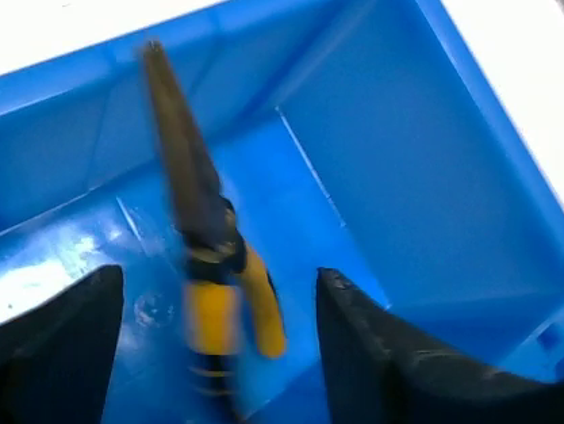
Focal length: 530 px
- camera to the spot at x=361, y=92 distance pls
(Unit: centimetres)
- 24.1 centimetres
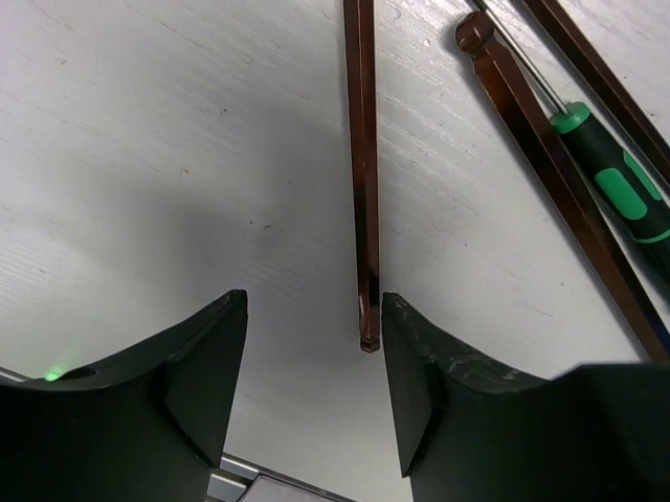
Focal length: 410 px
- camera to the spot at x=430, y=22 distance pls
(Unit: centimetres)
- 11.3 centimetres
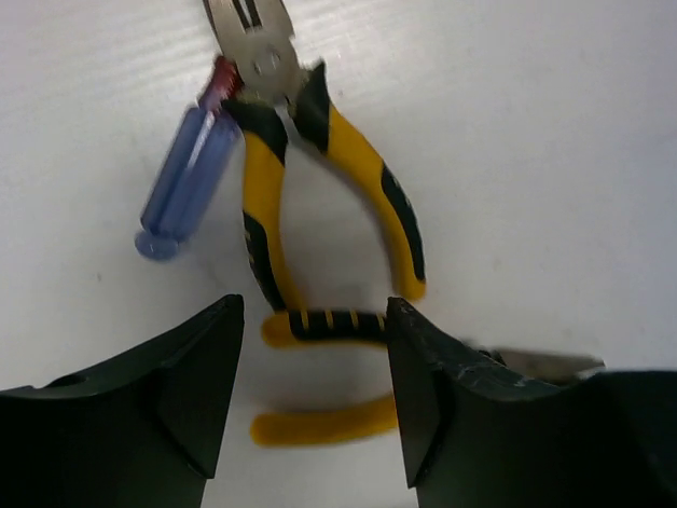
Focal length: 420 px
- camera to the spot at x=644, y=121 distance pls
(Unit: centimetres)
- 17.3 centimetres
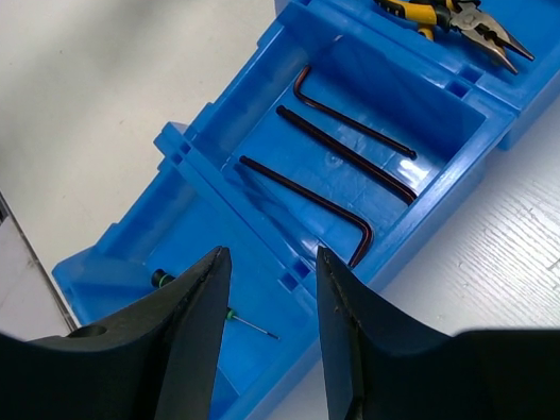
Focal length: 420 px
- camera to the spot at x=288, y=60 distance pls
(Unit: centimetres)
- 40.4 centimetres
